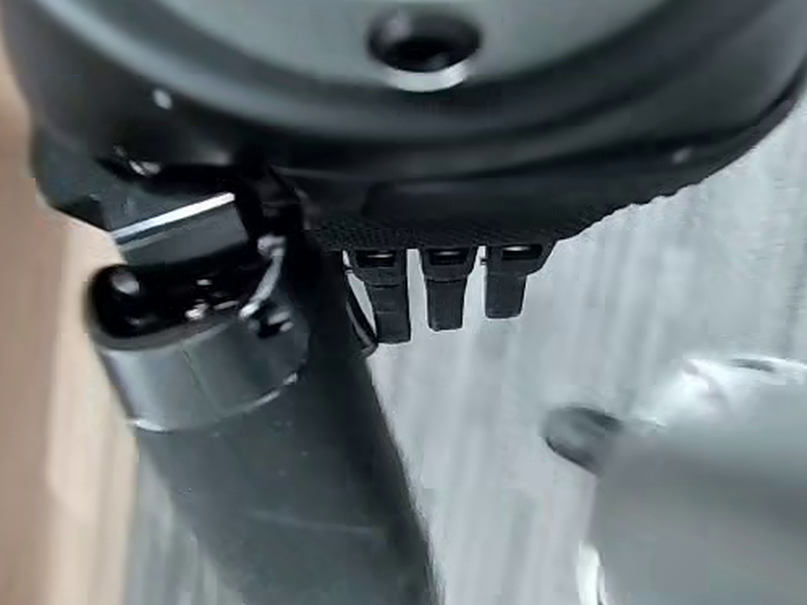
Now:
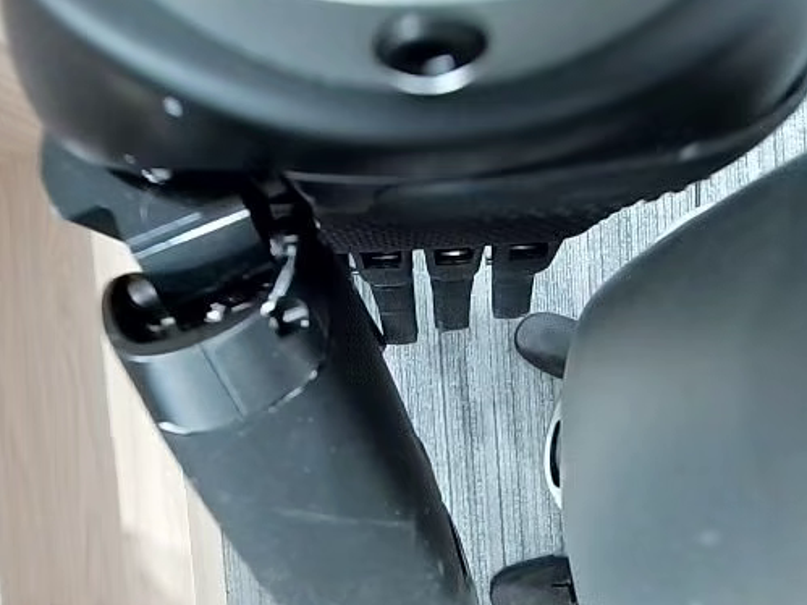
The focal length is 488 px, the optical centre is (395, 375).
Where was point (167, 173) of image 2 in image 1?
on the gripper
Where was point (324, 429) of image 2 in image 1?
moved
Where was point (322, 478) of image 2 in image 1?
moved
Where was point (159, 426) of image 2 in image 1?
on the gripper
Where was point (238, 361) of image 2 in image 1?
moved
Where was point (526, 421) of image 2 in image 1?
hidden
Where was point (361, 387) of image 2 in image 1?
on the gripper
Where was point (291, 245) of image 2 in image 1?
on the gripper
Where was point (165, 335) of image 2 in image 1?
on the gripper
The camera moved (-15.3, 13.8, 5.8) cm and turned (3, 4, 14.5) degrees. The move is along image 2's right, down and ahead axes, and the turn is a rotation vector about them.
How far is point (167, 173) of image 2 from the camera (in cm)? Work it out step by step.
Same point in image 1: it moves with the camera, so can't triangulate
Depth: about 5.3 cm
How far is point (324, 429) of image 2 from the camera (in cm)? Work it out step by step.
Same point in image 1: it moved, so can't triangulate
Depth: about 7.0 cm
